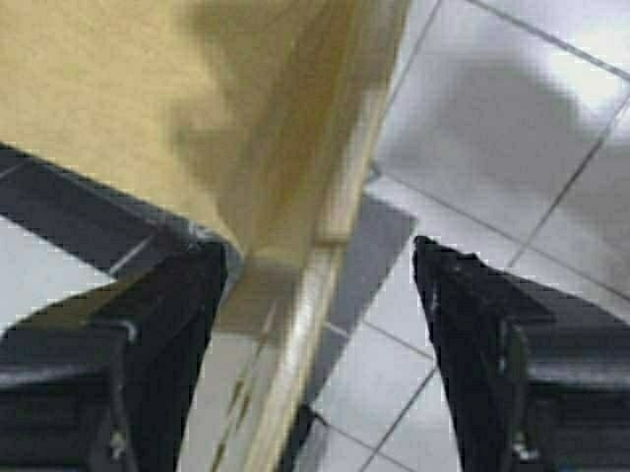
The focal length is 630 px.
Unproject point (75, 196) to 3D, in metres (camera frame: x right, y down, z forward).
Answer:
(-0.462, -0.043, 1.108)

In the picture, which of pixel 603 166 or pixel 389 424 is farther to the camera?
pixel 389 424

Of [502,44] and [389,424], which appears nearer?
[502,44]

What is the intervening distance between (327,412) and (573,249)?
559mm

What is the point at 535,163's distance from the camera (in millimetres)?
884

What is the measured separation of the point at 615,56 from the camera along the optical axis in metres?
0.796

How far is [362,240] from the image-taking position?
3.296ft

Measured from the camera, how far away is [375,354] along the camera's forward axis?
3.651 ft

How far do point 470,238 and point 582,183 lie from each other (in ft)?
0.587

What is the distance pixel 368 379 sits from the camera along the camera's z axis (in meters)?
1.143

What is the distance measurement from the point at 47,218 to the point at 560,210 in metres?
0.802

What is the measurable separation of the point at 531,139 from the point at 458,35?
173 millimetres

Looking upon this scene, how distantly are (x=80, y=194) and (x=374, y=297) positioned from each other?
54.1 centimetres

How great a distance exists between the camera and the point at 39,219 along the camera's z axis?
3.381ft

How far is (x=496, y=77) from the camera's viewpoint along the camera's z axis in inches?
33.20

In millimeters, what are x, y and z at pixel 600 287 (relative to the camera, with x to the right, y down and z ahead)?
(386, 100, 945)

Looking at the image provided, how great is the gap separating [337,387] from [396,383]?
0.374 feet

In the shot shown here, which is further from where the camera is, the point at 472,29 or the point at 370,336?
the point at 370,336

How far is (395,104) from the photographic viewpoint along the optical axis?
0.902m

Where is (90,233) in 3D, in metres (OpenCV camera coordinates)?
(-0.416, 0.021, 1.055)

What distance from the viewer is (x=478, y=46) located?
32.70 inches
